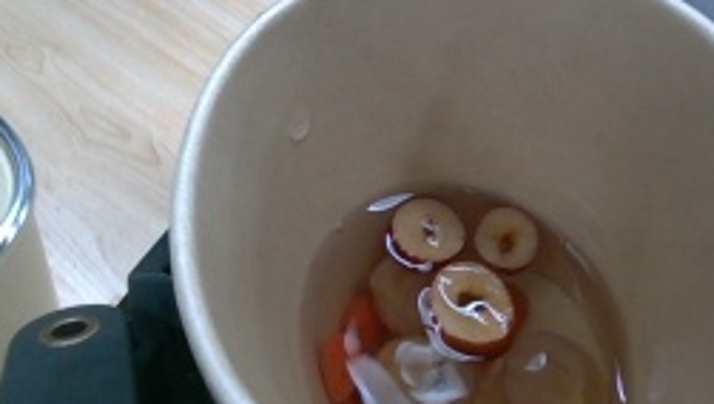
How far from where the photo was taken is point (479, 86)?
109 mm

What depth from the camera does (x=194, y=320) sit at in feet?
0.21

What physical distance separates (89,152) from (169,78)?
69 millimetres

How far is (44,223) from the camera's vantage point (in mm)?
310

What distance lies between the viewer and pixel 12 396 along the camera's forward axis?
2.38 inches

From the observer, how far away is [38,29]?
39.0 centimetres

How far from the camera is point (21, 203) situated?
0.16 meters

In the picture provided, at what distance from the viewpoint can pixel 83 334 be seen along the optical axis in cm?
7.0

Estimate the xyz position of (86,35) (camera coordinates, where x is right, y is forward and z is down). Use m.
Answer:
(-0.167, 0.393, -0.104)

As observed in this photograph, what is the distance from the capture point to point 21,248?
6.54 inches

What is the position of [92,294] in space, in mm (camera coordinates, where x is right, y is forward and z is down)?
(-118, 292, 41)

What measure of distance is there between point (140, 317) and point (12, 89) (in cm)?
33.6

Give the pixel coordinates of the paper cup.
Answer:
(507, 209)

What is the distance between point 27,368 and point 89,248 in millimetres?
259
